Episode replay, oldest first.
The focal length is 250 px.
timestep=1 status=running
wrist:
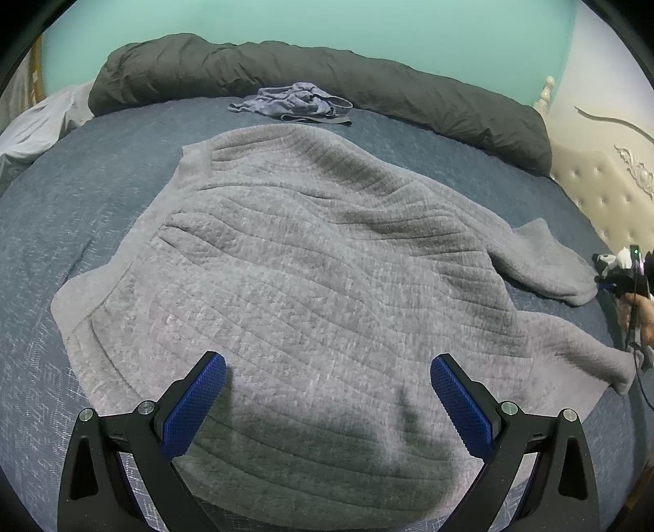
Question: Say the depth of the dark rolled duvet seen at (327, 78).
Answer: Its depth is about 540 millimetres.

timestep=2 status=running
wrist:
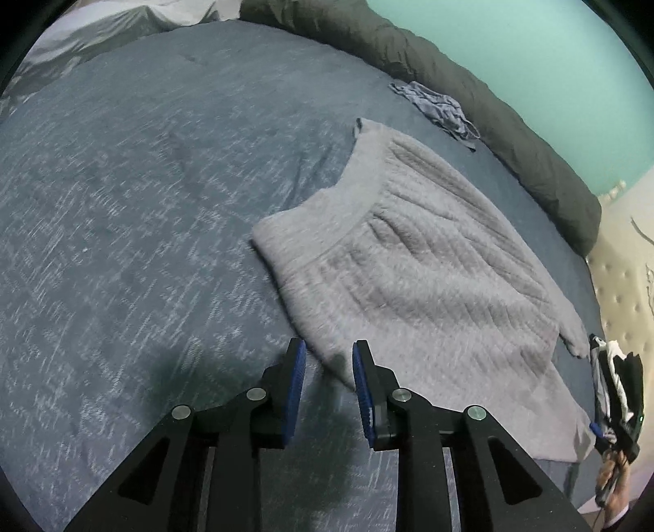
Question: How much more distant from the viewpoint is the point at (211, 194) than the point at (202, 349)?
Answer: Depth difference is 45 millimetres.

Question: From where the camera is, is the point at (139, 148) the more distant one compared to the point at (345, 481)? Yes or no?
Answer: Yes.

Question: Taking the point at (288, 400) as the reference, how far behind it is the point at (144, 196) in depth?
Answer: Roughly 64 millimetres.

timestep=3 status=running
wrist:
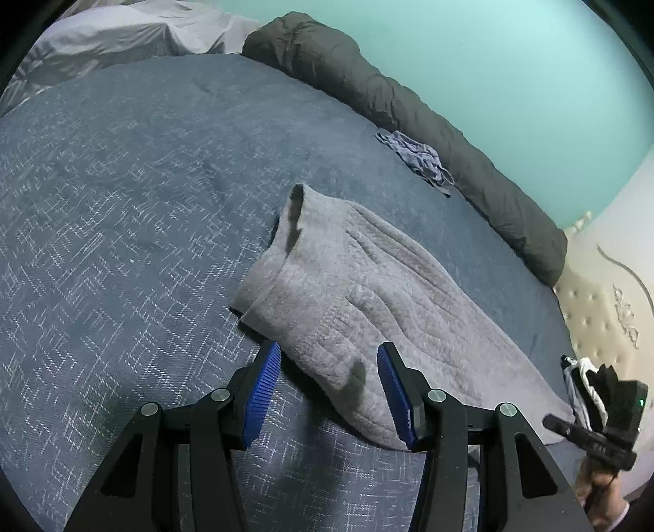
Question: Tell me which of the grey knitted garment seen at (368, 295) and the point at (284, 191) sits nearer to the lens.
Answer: I'd say the grey knitted garment seen at (368, 295).

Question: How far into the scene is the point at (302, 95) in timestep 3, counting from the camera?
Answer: It's 559 millimetres away.

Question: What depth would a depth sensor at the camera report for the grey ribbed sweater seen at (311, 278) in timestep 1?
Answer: 176 millimetres or so.

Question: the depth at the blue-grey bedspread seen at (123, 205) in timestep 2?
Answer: The blue-grey bedspread seen at (123, 205) in timestep 2 sits about 129 millimetres away.

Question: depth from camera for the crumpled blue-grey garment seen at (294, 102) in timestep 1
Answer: Depth: 438 millimetres.

